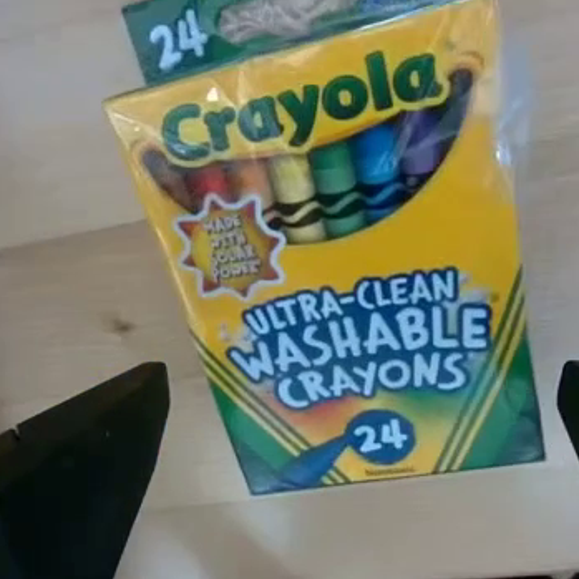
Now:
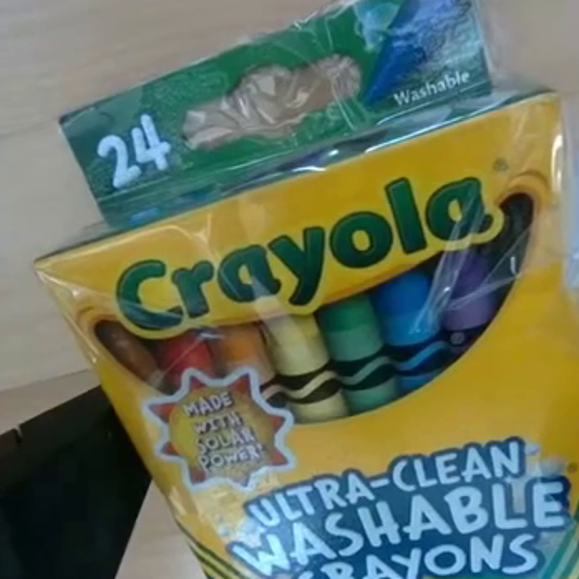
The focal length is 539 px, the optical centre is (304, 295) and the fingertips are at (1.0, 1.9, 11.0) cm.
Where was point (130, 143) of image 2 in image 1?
[175, 33]
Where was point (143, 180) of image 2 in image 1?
[183, 64]
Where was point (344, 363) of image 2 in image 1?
[326, 196]
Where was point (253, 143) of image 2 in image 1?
[271, 40]
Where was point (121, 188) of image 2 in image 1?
[165, 69]
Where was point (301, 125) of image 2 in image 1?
[308, 22]
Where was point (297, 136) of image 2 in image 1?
[304, 29]
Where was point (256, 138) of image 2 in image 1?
[273, 33]
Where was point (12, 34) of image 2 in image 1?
out of view
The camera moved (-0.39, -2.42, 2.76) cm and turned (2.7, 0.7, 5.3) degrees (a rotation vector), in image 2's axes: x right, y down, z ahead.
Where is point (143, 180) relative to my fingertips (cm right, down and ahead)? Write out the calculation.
Match in image 1: (183, 64)
Lens distortion: small
Without the rotation = (183, 64) rotated by (-2.7, -0.7, -5.3) degrees = (159, 105)
Parallax in y = 105 - 180 = -75 px
Pixels from centre = 105 - 295 = -190 px
Depth = (focal length * move down - pixels from centre * move ahead) / parallax = (539 * (-2.42) - (-190) * 2.76) / (-75) = (-1304.38 - (-524.4)) / (-75) = -779.98 / (-75) = 10.4 cm
Right of the camera = (x - centre x) * depth / focal length = (143 - 304) * 10.4 / 539 = -3.1 cm
Down from the camera = (y - centre y) * depth / focal length = (180 - 295) * 10.4 / 539 = -2.2 cm
From the fingertips = (right, down, depth) - fingertips = (-3.1, -2.2, 10.4) - (1.0, 1.9, 11.0) = (-4.1, -4.1, -0.6) cm
Is that point where the fingertips would close? no
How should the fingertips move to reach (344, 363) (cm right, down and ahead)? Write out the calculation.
Match in image 1: (326, 196)
Lens distortion: small
Without the rotation = (326, 196) rotated by (-2.7, -0.7, -5.3) degrees = (311, 221)
Parallax in y = 221 - 363 = -142 px
Pixels from centre = 221 - 295 = -74 px
Depth = (focal length * move down - pixels from centre * move ahead) / parallax = (539 * (-2.42) - (-74) * 2.76) / (-142) = (-1304.38 - (-204.24)) / (-142) = -1100.14 / (-142) = 7.7 cm
Right of the camera = (x - centre x) * depth / focal length = (344 - 304) * 7.7 / 539 = 0.6 cm
Down from the camera = (y - centre y) * depth / focal length = (363 - 295) * 7.7 / 539 = 1.0 cm
From the fingertips = (right, down, depth) - fingertips = (0.6, 1.0, 7.7) - (1.0, 1.9, 11.0) = (-0.4, -0.9, -3.3) cm
Is that point where the fingertips would close? no
